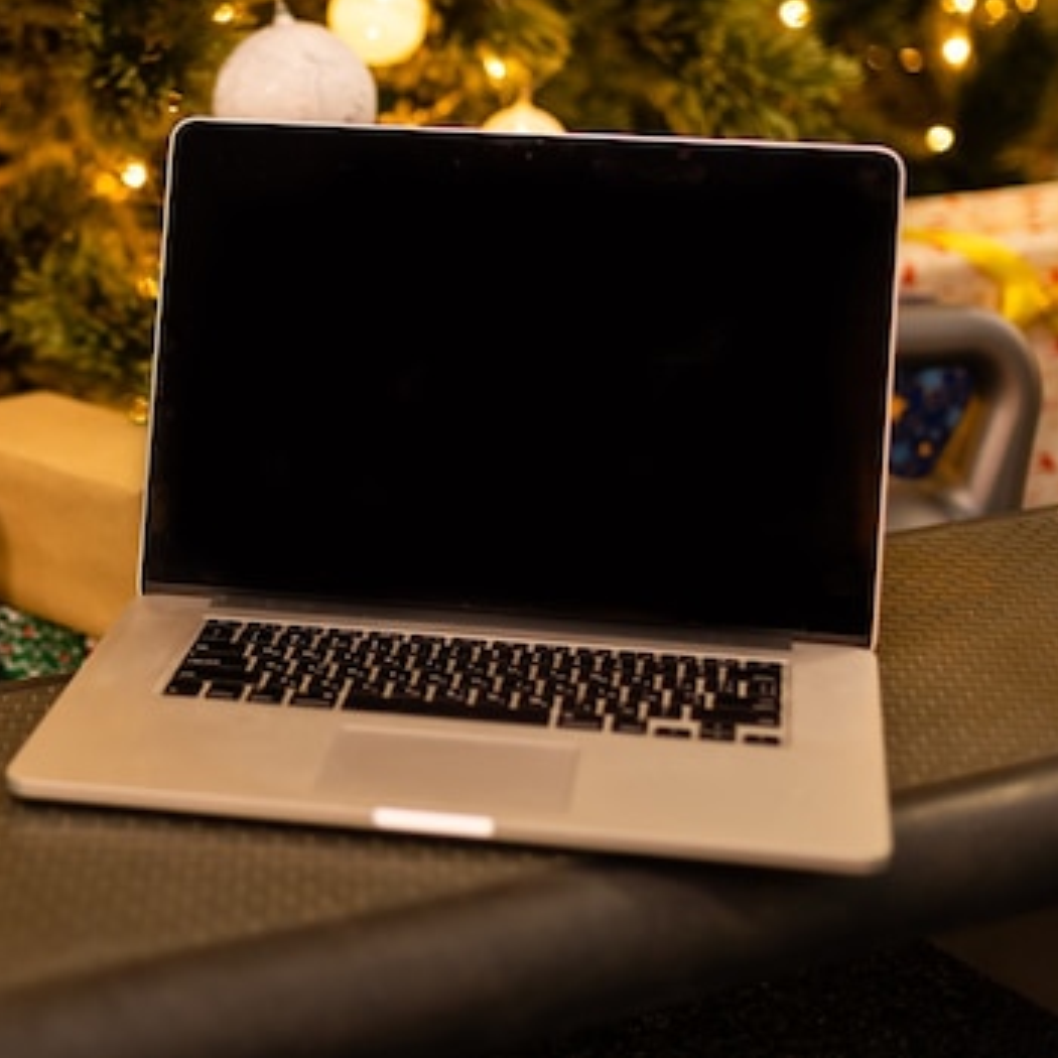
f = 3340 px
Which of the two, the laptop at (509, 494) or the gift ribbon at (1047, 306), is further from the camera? The gift ribbon is more distant.
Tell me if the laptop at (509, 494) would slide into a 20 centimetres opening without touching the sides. No
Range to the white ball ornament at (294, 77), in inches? I'd estimate 78.3 inches.
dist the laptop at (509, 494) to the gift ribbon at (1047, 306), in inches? About 38.3 inches apart.
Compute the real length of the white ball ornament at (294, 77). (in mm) 92 millimetres, roughly.
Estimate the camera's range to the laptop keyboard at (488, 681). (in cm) Roughly 148.2 centimetres.
